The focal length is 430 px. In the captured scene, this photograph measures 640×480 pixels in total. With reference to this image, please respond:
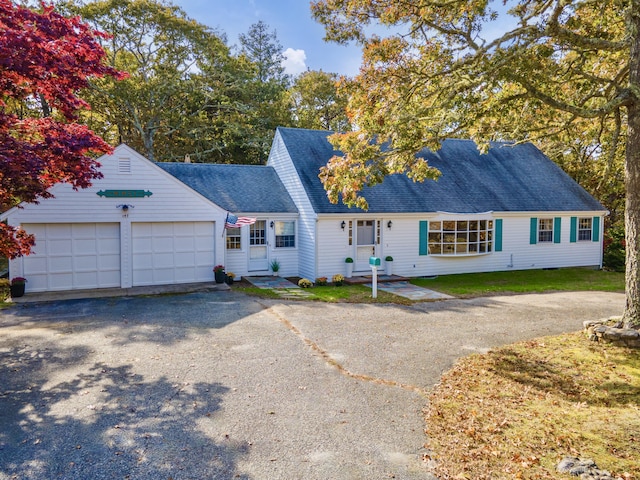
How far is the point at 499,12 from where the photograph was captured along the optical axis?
29.1 feet

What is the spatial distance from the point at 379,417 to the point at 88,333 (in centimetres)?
696

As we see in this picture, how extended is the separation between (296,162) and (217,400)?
12.9m

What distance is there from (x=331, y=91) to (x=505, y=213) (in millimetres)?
19177

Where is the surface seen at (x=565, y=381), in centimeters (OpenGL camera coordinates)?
(391, -225, -684)

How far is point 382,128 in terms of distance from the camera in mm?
9391

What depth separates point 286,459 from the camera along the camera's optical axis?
460 cm

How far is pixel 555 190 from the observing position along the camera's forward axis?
68.5 ft

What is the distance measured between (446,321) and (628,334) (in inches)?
144

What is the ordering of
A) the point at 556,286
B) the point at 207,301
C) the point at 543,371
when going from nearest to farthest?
the point at 543,371
the point at 207,301
the point at 556,286

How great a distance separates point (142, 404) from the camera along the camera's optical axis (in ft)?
19.5

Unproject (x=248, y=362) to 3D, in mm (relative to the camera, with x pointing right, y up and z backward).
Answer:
(-1265, -2168, -7598)

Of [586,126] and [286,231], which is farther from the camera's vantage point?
[286,231]

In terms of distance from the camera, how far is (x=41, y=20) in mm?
7711

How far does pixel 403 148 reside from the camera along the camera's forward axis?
985 centimetres

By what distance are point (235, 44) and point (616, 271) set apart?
103 ft

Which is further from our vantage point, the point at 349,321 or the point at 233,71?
the point at 233,71

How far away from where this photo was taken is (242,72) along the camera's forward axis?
28.9 meters

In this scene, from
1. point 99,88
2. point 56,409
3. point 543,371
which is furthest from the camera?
point 99,88

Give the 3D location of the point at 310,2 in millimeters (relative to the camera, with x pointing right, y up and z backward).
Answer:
(-210, 5251, -9492)

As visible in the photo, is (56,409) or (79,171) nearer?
(56,409)

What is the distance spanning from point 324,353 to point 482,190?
1421cm

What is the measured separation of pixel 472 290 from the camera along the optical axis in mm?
14672
